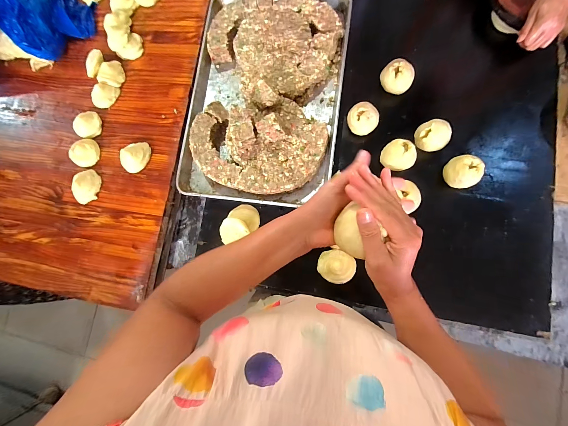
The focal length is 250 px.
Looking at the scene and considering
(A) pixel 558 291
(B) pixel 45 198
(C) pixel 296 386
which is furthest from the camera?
(B) pixel 45 198

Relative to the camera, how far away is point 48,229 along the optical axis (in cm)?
68.3

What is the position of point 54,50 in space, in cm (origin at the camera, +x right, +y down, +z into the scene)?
(-71.1, -50.6, 76.1)

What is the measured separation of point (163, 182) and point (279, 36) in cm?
50.3

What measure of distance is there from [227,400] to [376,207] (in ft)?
0.738

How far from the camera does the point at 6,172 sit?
76.8cm

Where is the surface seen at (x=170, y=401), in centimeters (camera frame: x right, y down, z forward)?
(-8.4, 14.0, 18.2)

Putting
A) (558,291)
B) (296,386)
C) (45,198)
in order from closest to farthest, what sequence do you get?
(296,386) < (558,291) < (45,198)

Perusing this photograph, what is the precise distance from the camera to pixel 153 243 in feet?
2.134

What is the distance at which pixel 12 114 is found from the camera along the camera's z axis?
2.605 feet

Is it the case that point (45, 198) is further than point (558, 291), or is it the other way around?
point (45, 198)

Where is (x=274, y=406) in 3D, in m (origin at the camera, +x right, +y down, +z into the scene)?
(-0.008, 0.155, 0.197)

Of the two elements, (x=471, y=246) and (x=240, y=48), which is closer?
(x=471, y=246)

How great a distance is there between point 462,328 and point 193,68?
38.30 inches

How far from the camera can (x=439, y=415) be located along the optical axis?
0.207m

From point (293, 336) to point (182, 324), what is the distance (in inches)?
5.43

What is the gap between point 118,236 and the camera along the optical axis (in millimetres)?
673

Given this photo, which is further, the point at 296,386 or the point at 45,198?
the point at 45,198

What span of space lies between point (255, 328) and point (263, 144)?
45.8 cm

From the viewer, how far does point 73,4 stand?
31.85 inches

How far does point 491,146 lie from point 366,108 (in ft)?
1.097

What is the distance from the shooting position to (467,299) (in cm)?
57.7

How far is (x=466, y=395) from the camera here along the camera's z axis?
11.41 inches
